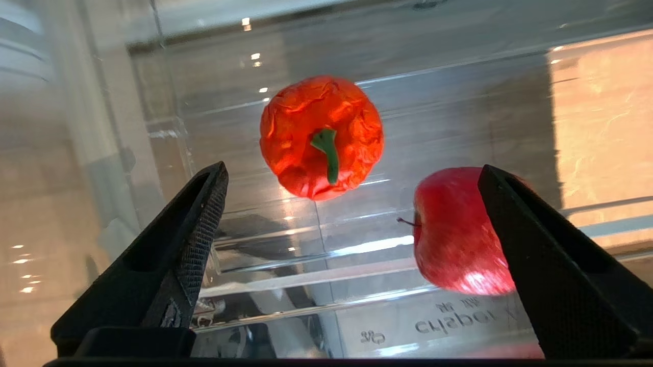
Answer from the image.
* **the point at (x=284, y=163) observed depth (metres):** 0.177
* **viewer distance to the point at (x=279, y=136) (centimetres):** 17.5
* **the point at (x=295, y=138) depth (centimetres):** 17.4
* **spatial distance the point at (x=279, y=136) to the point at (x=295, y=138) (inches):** 0.3
